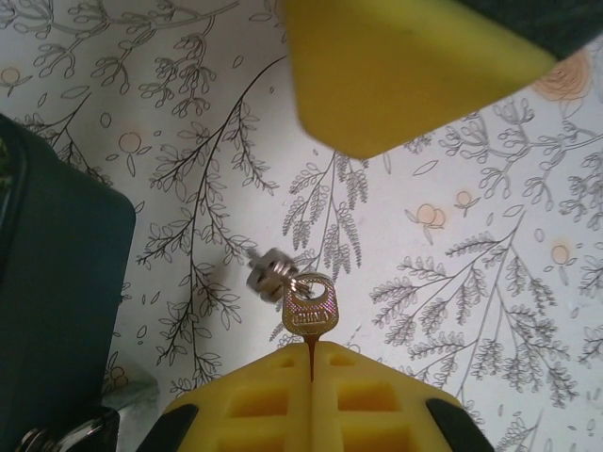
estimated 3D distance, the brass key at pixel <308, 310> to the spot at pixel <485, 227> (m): 0.110
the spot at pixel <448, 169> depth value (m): 0.171
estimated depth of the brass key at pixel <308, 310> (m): 0.102
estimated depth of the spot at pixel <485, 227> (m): 0.170
